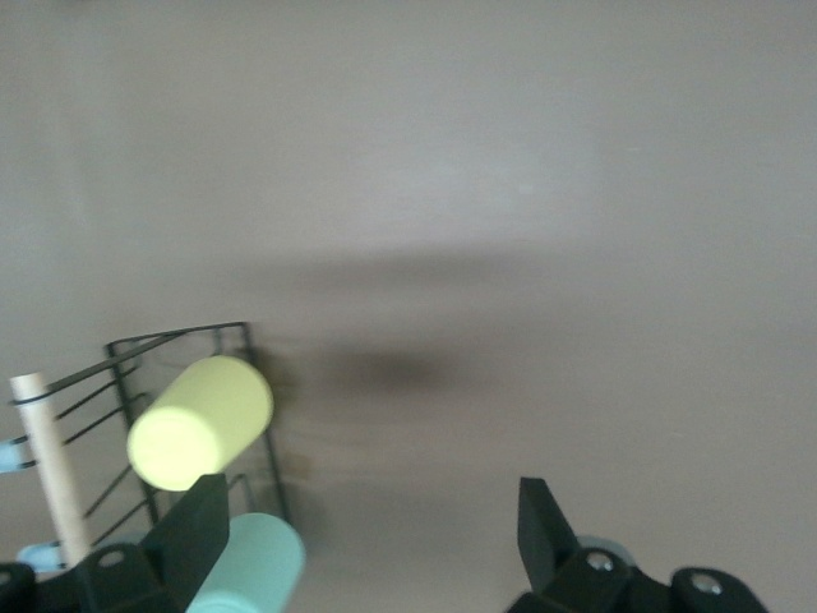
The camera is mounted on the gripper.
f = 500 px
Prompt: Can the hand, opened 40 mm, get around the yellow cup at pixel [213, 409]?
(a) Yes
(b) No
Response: b

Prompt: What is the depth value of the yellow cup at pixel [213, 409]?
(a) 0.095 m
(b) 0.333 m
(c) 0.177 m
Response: b

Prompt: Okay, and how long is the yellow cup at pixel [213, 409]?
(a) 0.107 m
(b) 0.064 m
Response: a

